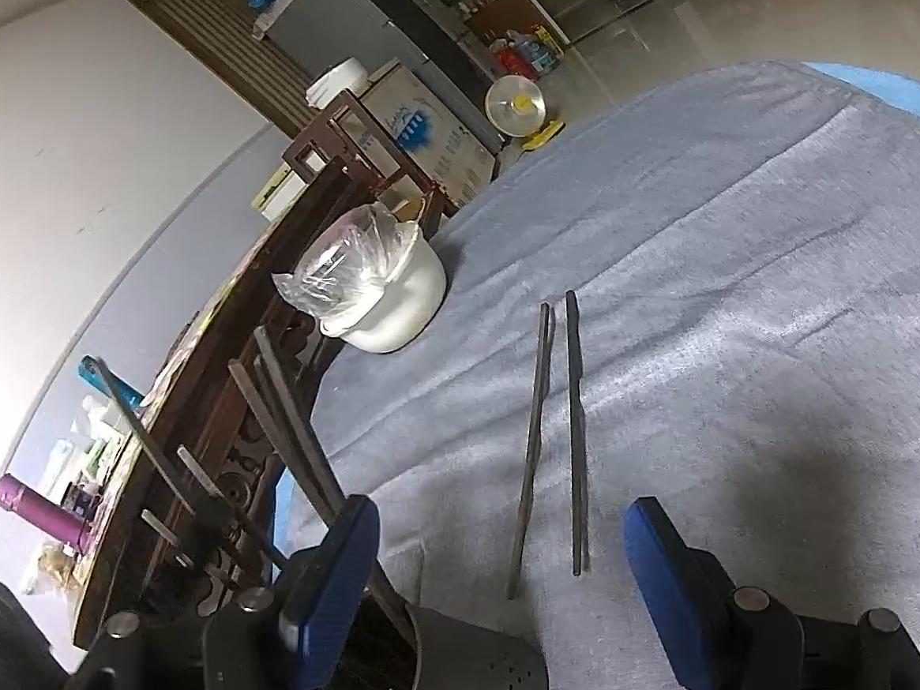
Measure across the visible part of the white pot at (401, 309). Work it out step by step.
True size ~ 14.7 cm
Opposite edges: (352, 344), (440, 264)
Size in pixels = sqrt((440 - 352)**2 + (344 - 264)**2) = 119 px
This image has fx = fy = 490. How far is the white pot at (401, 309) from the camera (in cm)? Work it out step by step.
Distance = focal length * true size / size in pixels = 490 * 14.7 / 119 = 60.5 cm
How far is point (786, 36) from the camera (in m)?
1.562
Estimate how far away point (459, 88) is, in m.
2.537
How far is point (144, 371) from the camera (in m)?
1.320
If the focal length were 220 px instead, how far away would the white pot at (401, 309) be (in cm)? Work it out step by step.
Distance = focal length * true size / size in pixels = 220 * 14.7 / 119 = 27.2 cm
